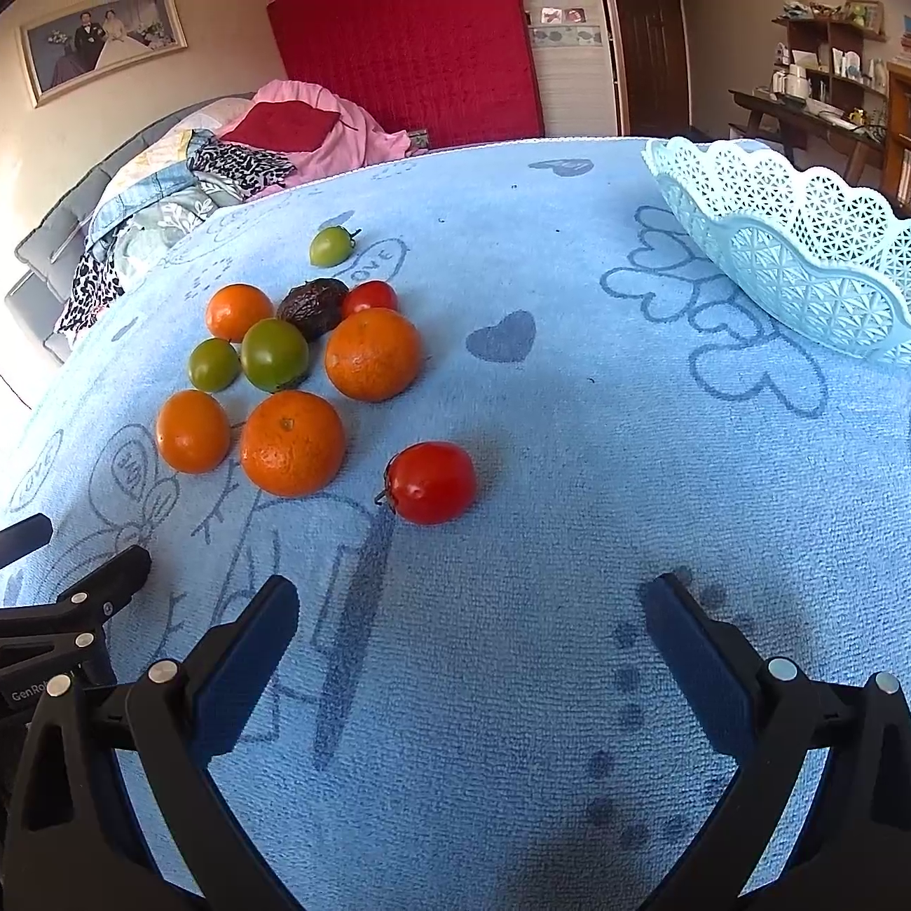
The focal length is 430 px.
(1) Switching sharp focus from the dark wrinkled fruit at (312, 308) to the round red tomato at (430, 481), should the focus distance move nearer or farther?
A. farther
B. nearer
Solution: B. nearer
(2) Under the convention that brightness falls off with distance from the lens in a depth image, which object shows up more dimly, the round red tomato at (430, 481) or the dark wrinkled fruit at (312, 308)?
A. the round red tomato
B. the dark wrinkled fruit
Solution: B. the dark wrinkled fruit
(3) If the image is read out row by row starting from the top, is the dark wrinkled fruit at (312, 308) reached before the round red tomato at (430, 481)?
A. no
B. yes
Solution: B. yes
